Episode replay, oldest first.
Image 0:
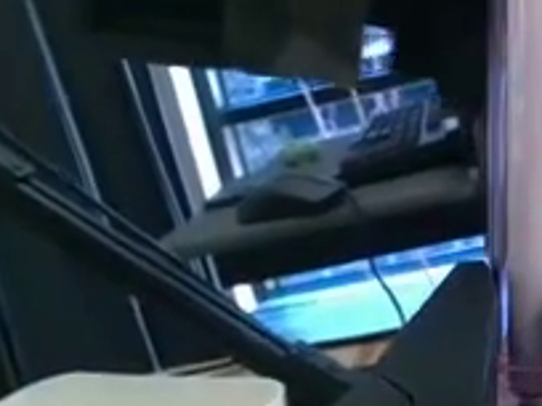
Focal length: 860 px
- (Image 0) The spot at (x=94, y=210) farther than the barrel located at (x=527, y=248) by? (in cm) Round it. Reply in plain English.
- Behind the barrel located at (x=527, y=248), at a greater camera distance, sits the spot at (x=94, y=210), by 45 cm.
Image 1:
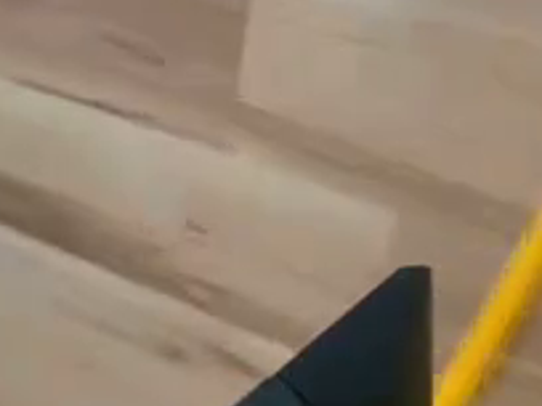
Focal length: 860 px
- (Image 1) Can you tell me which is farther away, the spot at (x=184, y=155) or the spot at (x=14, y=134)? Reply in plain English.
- Between the spot at (x=14, y=134) and the spot at (x=184, y=155), the one that lies farther from the camera is the spot at (x=14, y=134).
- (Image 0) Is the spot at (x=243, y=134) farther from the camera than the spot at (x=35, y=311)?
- yes
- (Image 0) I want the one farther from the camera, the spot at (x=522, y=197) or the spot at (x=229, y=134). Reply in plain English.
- When the spot at (x=522, y=197) and the spot at (x=229, y=134) are compared by camera distance, the farther is the spot at (x=229, y=134).
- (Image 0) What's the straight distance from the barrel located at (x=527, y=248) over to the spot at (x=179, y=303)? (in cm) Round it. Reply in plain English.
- The distance of the barrel located at (x=527, y=248) from the spot at (x=179, y=303) is about 43 cm.
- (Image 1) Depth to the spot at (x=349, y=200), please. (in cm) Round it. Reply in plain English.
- The spot at (x=349, y=200) has a depth from the camera of 21 cm.
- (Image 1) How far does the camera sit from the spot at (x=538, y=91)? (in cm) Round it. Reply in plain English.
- Seen from the camera, the spot at (x=538, y=91) lies at a depth of 18 cm.
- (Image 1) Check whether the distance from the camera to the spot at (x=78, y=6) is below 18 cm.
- no
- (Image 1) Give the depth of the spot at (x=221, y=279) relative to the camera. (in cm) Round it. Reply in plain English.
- The spot at (x=221, y=279) appears at a camera distance of 24 cm.
